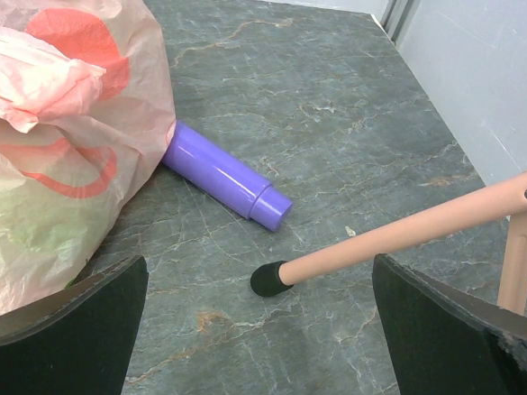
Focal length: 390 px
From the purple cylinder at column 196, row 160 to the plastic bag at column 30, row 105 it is 14 cm.
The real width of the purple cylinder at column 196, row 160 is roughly 3 cm.
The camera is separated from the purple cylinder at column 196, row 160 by 27 cm.
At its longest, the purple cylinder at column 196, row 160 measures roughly 10 cm.
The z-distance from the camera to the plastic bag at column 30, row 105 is 13 cm.
